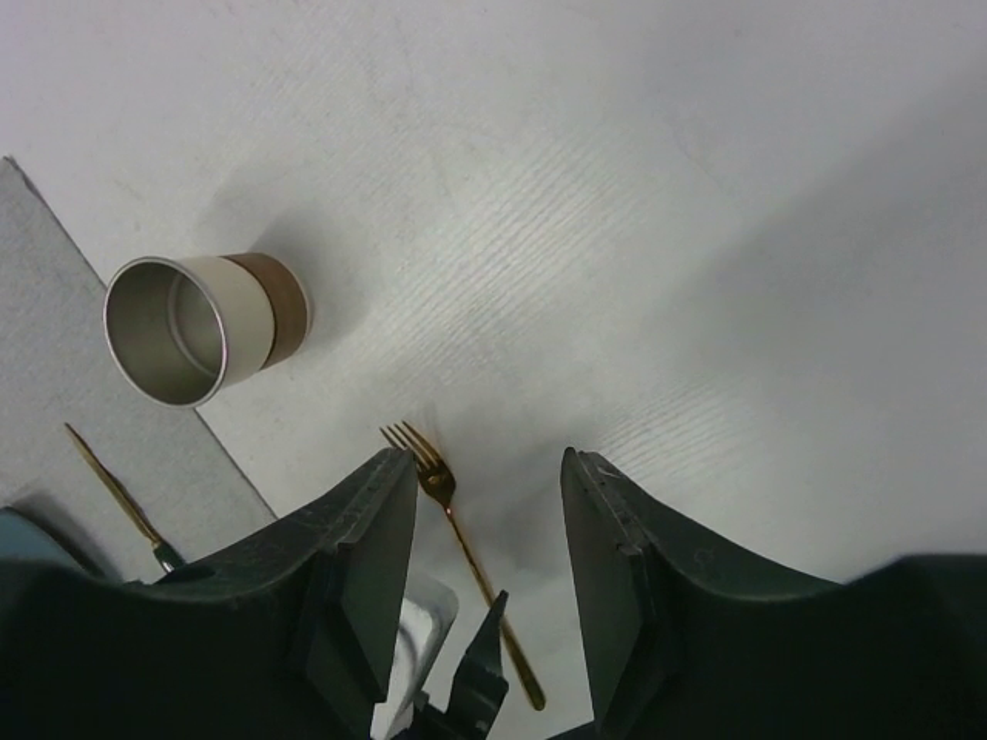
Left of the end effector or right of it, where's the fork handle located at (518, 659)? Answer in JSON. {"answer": "right"}
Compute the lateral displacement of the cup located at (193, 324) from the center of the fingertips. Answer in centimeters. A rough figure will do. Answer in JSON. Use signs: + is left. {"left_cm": 17}
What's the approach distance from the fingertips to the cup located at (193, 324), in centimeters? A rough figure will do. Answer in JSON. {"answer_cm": 17}
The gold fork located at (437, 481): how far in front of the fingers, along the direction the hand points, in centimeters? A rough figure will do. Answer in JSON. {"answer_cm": 10}
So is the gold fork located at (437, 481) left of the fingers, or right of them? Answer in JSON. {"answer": "left"}
